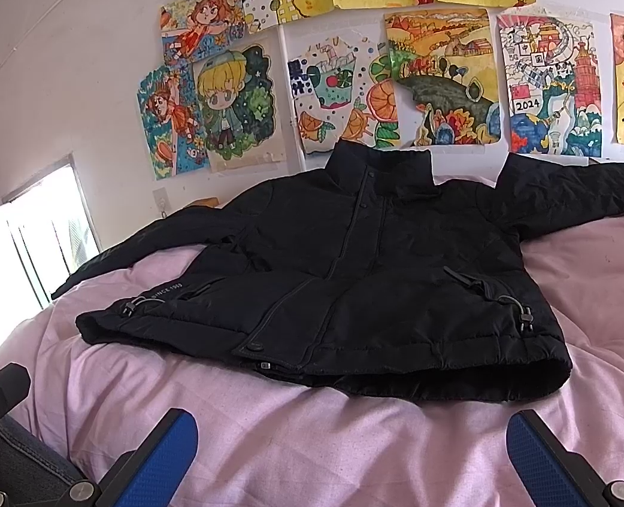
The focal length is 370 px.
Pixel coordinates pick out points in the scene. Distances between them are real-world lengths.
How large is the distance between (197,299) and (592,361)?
1.286 feet

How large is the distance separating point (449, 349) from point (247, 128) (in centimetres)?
90.0

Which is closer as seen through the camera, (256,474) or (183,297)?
(256,474)

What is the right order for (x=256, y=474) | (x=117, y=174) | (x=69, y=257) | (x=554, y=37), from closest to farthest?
(x=256, y=474) → (x=554, y=37) → (x=117, y=174) → (x=69, y=257)

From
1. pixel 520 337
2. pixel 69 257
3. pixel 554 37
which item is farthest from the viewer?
pixel 69 257

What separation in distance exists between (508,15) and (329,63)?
0.465 metres

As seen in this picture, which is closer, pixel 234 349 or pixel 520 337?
pixel 520 337

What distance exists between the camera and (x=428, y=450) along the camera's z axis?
198 millimetres

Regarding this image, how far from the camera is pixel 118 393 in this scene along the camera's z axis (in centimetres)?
27.9

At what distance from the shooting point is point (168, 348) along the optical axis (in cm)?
32.2

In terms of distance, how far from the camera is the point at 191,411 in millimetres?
253

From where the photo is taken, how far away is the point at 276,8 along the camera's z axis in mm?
797

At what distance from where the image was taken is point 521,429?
86 mm

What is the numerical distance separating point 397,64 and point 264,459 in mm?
872

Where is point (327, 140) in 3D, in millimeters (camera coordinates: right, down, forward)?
(35, -295, 927)

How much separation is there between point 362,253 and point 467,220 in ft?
0.636

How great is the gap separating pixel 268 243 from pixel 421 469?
0.495 meters

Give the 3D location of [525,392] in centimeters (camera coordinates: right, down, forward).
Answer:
(14.7, 9.3, 20.9)

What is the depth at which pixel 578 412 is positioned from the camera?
0.187 meters

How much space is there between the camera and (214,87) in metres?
0.965

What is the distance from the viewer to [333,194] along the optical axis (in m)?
0.756

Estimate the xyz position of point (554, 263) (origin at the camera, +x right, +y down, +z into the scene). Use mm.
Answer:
(341, 4, 439)

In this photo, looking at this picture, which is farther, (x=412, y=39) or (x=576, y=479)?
(x=412, y=39)
